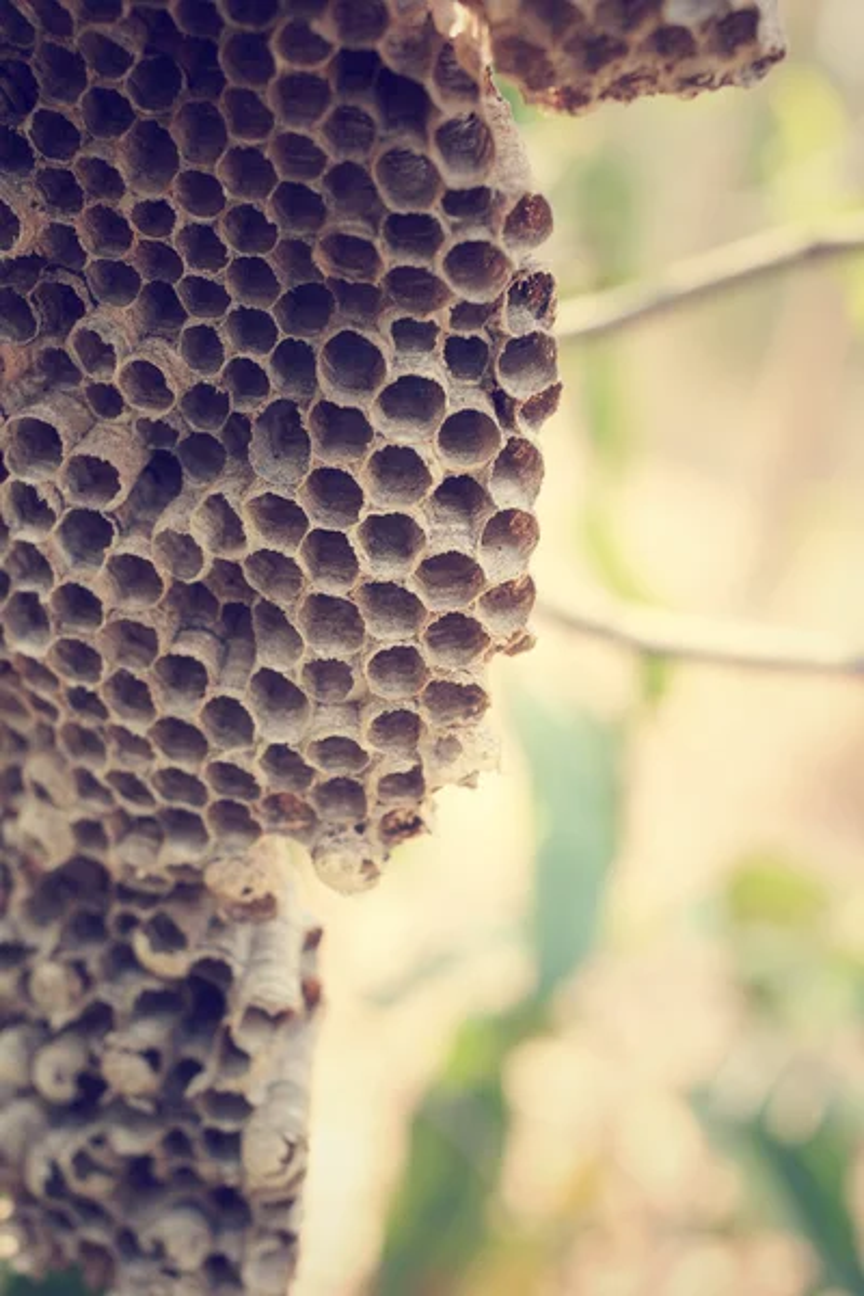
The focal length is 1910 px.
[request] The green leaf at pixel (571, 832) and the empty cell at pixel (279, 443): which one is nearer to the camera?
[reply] The empty cell
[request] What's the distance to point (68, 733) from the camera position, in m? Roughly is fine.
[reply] 0.20 metres
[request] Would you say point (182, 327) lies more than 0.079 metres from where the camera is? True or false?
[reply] True
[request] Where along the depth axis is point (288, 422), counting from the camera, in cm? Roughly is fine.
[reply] 19 centimetres
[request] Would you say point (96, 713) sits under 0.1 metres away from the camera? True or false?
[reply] False
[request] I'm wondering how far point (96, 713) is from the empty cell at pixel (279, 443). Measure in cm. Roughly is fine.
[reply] 4 centimetres
